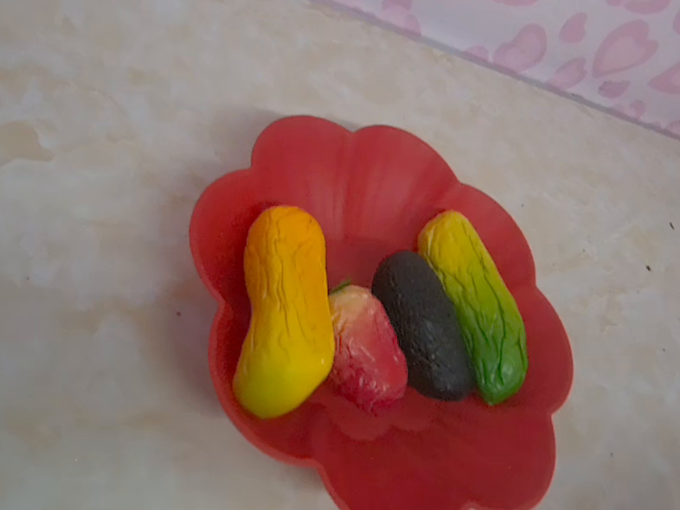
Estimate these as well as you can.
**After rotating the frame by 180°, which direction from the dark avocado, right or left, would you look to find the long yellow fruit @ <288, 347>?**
right

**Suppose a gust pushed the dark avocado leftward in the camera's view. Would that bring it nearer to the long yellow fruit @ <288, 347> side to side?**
yes

